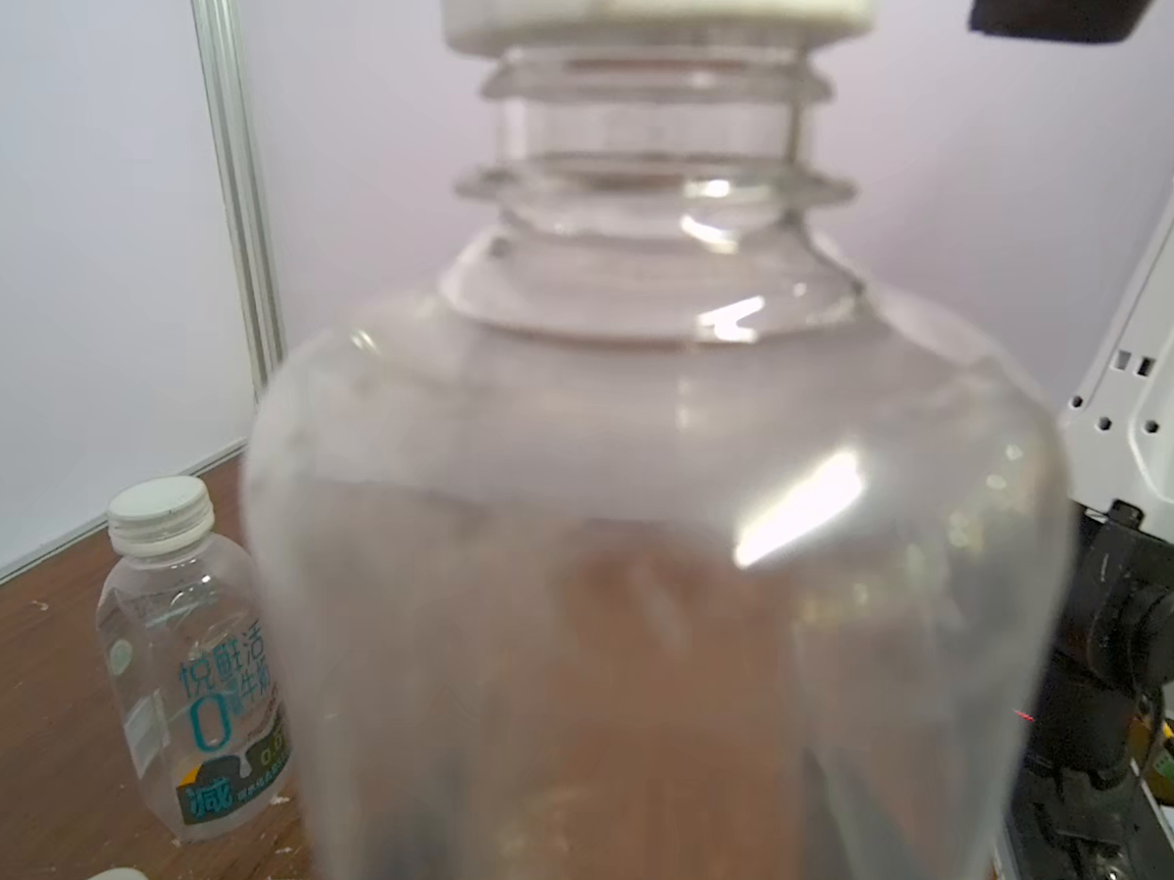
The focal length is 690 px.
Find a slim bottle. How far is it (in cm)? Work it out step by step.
Position in the image: (177, 622)
Edge pixels: (148, 481), (224, 831)
Size in the image = sqrt((224 - 148)^2 + (831 - 481)^2) = 358 px
Real size ≈ 17.0 cm
Distance from the camera = focal length * real size / size in the image = 690 * 17.0 / 358 = 32.8 cm
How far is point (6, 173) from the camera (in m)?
0.529
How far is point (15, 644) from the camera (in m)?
0.476
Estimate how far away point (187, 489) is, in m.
0.330
